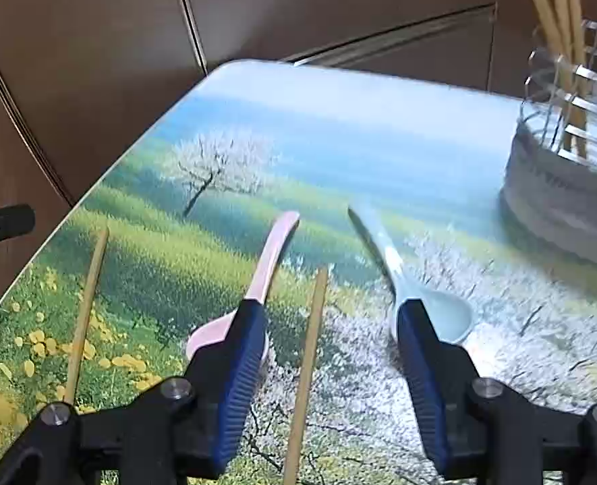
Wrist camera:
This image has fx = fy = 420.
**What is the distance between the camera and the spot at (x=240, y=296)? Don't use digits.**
Two hundred eighty-eight millimetres.

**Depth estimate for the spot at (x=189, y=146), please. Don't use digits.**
Four hundred eight millimetres.

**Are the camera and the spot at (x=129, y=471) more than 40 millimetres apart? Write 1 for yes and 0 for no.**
1

